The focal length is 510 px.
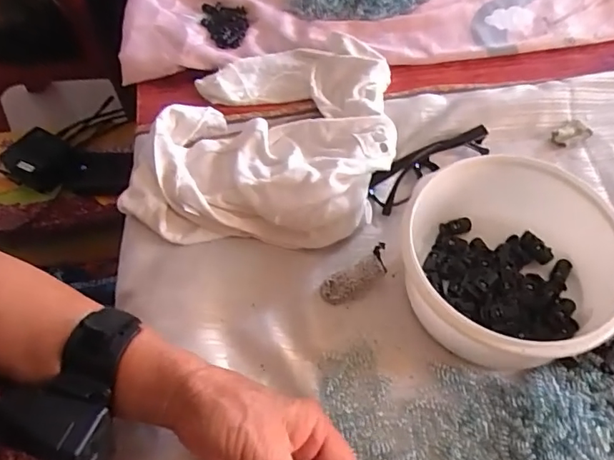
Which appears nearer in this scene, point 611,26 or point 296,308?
point 296,308

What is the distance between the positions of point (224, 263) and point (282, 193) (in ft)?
0.265

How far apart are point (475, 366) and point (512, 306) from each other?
53 millimetres

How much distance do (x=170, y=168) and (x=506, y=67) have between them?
40.2 centimetres

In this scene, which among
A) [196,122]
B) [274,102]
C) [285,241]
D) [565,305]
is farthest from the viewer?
[274,102]

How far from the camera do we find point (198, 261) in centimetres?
44.1

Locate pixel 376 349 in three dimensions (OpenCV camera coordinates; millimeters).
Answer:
(54, 93, 394)

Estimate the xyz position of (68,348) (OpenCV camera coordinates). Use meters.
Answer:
(-0.147, 0.073, 0.324)

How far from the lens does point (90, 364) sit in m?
0.320

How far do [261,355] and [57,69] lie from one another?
918mm

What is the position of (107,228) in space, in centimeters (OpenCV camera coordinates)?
(-32.3, -0.2, 84.7)

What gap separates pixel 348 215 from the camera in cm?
42.2

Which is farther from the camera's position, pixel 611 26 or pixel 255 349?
pixel 611 26

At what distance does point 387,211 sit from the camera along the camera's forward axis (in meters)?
0.465

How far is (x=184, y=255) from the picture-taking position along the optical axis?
17.57 inches

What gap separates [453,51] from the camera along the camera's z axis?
59.9 cm

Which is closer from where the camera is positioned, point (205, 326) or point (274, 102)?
point (205, 326)

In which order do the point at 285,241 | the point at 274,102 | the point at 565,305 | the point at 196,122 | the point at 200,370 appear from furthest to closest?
1. the point at 274,102
2. the point at 196,122
3. the point at 285,241
4. the point at 565,305
5. the point at 200,370

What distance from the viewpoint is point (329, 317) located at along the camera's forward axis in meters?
0.413

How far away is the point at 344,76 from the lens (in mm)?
537

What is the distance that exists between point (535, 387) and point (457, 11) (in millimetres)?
505

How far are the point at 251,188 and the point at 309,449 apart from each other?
21.4cm

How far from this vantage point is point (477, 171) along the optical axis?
1.352 ft
